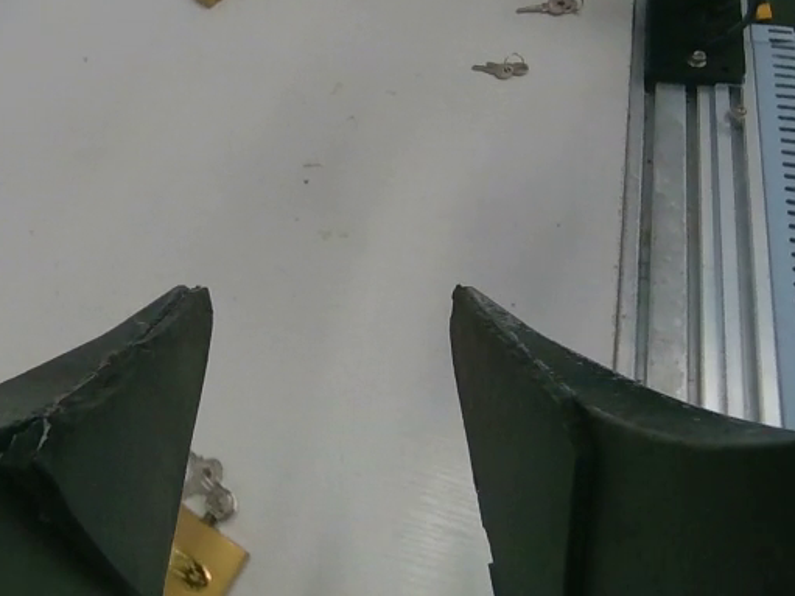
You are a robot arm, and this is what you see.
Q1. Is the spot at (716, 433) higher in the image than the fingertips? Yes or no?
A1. no

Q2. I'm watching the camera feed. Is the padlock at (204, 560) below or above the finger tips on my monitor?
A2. below

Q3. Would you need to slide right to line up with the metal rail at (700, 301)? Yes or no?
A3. yes

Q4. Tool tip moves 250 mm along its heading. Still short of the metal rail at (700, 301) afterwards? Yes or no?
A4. no

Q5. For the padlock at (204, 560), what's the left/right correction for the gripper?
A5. 2.7 in to the left

